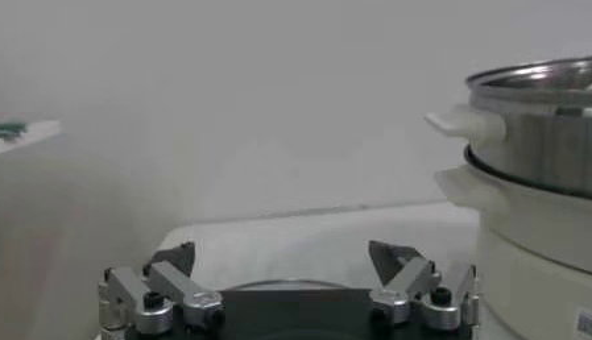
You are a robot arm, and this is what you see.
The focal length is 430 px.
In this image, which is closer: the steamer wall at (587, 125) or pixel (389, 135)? the steamer wall at (587, 125)
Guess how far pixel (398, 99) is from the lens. 69 cm
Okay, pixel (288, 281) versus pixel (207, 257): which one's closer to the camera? pixel (288, 281)
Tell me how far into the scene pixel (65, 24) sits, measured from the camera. 65 cm
